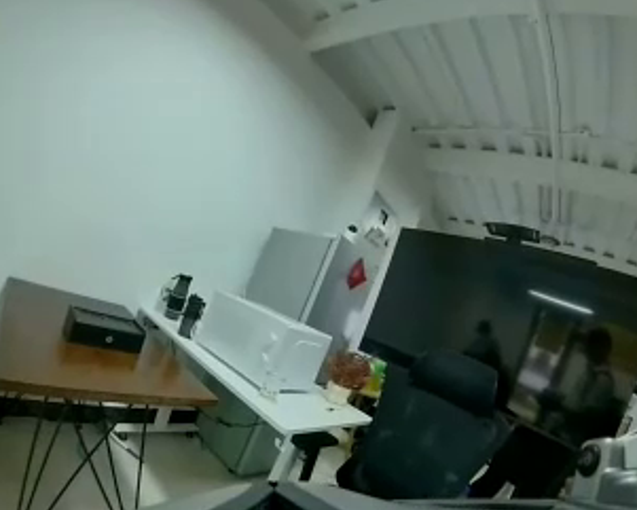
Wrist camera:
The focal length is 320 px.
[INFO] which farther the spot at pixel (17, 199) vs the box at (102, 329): The spot at pixel (17, 199).
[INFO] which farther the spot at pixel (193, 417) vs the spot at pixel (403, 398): The spot at pixel (193, 417).
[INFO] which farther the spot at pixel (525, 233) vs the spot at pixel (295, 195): The spot at pixel (295, 195).
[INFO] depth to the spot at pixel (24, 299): 875 mm.
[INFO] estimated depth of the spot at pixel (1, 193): 981 mm.
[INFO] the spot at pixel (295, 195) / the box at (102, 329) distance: 1615 mm.
